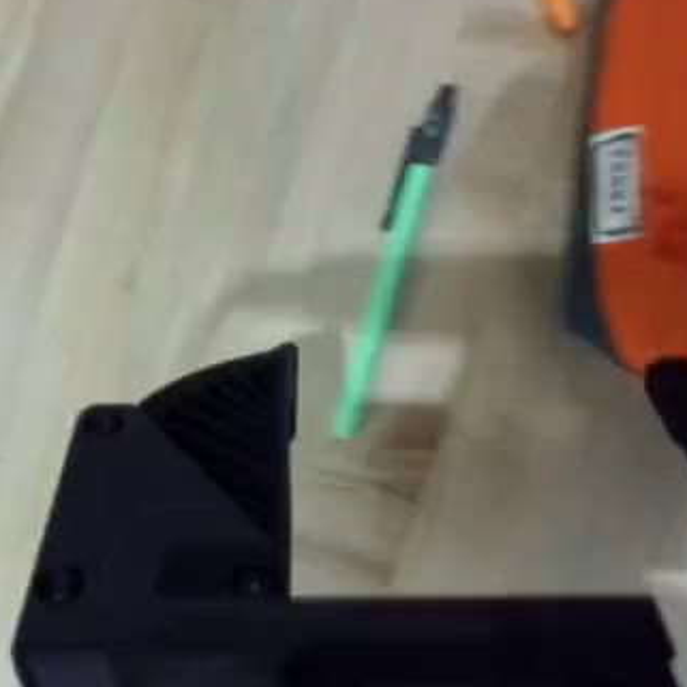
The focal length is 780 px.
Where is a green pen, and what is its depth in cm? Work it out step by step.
Pixel: (382, 302)
Edges: (338, 437), (443, 84)
Apparent size = sqrt((443 - 338)^2 + (437 - 84)^2) = 368 px
Real size ≈ 14.6 cm
Depth = focal length * real size / apparent size = 780 * 14.6 / 368 = 30.9 cm
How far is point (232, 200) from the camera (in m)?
0.330
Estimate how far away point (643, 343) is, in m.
0.254
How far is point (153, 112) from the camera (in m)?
0.339
